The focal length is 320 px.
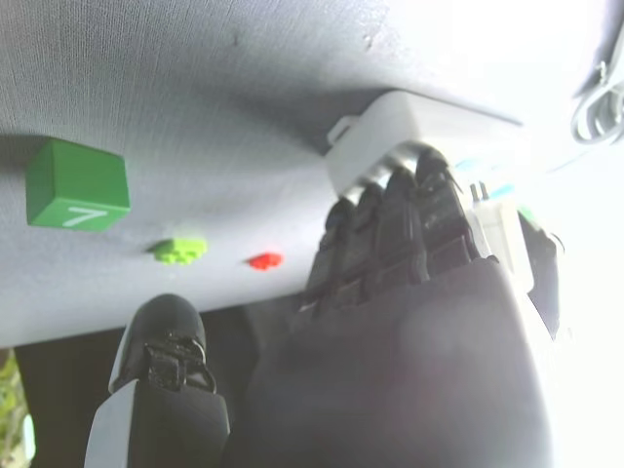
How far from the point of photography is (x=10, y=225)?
0.750 feet

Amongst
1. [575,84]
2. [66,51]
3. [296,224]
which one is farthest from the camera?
[296,224]

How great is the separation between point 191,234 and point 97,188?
0.569 feet

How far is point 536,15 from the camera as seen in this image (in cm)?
19.3

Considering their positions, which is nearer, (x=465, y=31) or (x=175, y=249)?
(x=465, y=31)

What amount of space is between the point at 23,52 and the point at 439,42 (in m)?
0.206

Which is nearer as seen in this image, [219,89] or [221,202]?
[219,89]

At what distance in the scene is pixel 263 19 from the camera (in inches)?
5.65

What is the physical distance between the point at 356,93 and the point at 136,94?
5.05 inches

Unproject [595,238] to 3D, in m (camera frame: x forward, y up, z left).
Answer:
(0.641, 0.009, -0.544)

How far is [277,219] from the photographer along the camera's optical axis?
0.383 meters

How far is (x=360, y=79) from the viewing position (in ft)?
0.653

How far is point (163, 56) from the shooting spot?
5.70 inches

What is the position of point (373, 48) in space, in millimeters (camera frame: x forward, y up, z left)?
(179, 111, -25)

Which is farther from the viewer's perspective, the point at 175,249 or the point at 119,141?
the point at 175,249

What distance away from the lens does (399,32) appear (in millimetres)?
174

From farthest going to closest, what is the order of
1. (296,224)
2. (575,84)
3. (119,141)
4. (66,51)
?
(296,224) > (575,84) > (119,141) > (66,51)

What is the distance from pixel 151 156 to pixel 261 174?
8.7 centimetres

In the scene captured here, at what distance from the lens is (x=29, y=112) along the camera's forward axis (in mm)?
149

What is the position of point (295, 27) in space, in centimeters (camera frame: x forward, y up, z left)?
(15.2, 10.4, 1.7)

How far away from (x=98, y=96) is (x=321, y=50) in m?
0.114

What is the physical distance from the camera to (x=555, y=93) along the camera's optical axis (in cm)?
29.3

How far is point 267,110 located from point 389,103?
79 mm
